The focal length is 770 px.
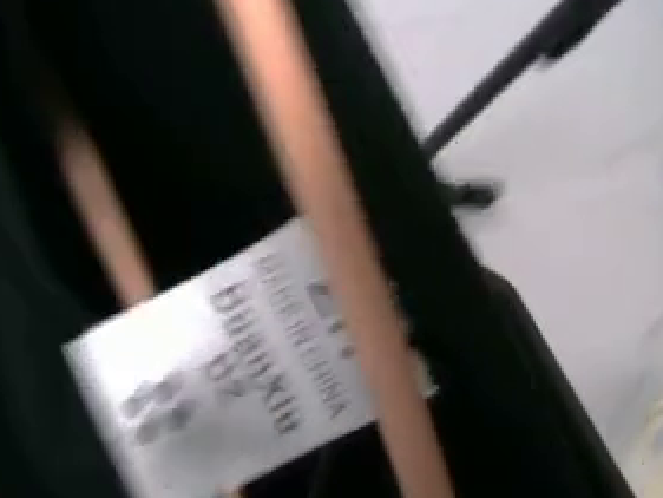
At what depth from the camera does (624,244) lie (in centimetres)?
130.9

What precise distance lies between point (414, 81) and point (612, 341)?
0.544 metres

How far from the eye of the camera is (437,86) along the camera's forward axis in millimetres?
1286

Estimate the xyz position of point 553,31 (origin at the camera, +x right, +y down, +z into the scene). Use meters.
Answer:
(0.211, -0.205, 0.723)

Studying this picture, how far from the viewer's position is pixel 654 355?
1.263 m

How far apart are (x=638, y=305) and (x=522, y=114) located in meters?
0.386

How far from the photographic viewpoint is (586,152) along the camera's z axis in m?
1.339

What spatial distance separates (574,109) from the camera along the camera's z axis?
1357 mm

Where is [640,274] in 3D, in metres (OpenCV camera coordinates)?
(0.541, 0.045, 1.300)

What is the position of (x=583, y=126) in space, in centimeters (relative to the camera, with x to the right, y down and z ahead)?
(45.2, -21.9, 135.2)

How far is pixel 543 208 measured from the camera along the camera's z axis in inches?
50.44

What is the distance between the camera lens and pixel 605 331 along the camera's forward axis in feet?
4.102

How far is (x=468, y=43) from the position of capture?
1.329 meters

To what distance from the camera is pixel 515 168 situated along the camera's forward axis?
1288 mm
